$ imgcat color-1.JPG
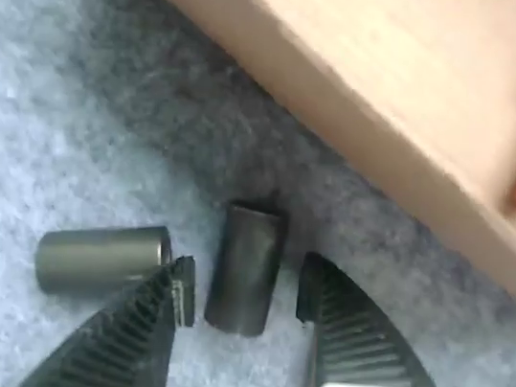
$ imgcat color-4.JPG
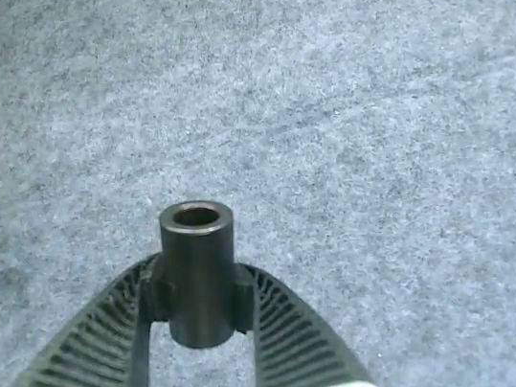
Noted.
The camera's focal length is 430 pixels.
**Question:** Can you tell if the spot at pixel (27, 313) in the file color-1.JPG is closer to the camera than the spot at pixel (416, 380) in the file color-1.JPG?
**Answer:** no

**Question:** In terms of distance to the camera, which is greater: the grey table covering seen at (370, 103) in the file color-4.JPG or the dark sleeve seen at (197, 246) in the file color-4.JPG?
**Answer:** Checking the grey table covering seen at (370, 103) in the file color-4.JPG against the dark sleeve seen at (197, 246) in the file color-4.JPG, the farther from the camera turns out to be the grey table covering.

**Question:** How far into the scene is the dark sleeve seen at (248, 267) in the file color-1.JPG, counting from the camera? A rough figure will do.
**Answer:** The estimated depth of the dark sleeve seen at (248, 267) in the file color-1.JPG from the camera is 13 cm.

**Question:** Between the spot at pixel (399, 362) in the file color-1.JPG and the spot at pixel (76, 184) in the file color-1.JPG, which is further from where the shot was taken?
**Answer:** Between the spot at pixel (76, 184) in the file color-1.JPG and the spot at pixel (399, 362) in the file color-1.JPG, the greater distance from the camera belongs to the spot at pixel (76, 184) in the file color-1.JPG.

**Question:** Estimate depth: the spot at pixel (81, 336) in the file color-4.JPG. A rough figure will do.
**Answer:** The spot at pixel (81, 336) in the file color-4.JPG appears at a camera distance of 9 cm.

